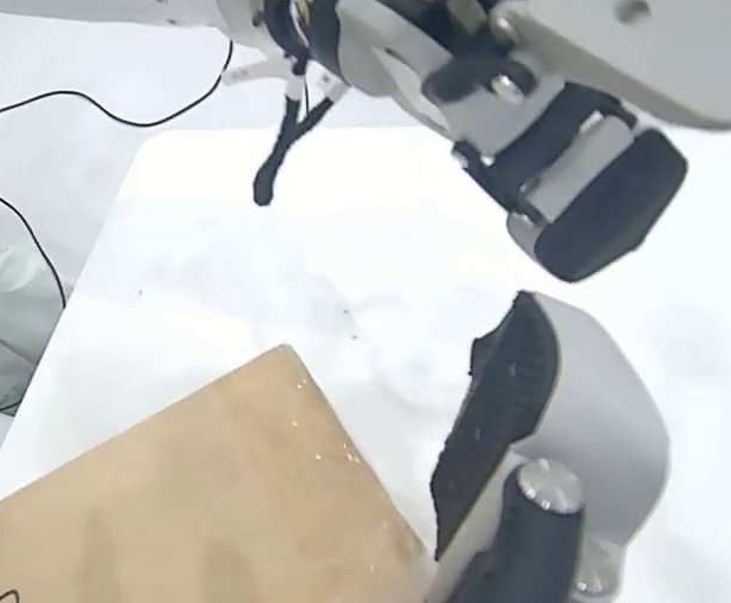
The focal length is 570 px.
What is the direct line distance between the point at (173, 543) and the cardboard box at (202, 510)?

0.6 in

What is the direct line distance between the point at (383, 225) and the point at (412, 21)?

12.1 in

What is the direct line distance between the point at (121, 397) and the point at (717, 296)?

16.6 in

